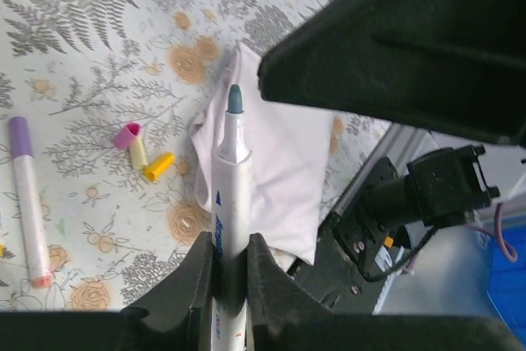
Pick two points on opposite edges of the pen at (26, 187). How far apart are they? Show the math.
Physical span ≈ 12.2 cm
Edges: (16, 117), (42, 287)
Span in the image = √((42 − 16)² + (287 − 117)²) = 172 px
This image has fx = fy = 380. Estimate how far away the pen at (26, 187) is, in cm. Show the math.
Depth = focal length × physical span ÷ span in the image = 380 × 12.2 ÷ 172 = 27.0 cm
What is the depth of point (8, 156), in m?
0.27
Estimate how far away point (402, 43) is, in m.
0.11
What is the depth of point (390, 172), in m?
0.57
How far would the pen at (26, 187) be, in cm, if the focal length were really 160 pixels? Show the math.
Depth = focal length × physical span ÷ span in the image = 160 × 12.2 ÷ 172 = 11.3 cm
